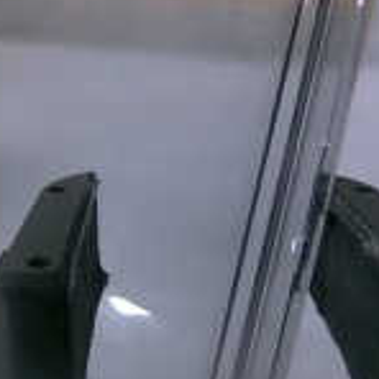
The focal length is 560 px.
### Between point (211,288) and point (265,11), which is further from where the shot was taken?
point (265,11)

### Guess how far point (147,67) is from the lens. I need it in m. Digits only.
0.204

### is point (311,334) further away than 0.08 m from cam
Yes

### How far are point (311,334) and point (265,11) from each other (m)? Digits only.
0.117

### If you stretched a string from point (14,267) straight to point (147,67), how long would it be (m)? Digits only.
0.143

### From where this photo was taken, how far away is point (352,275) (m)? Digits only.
0.089

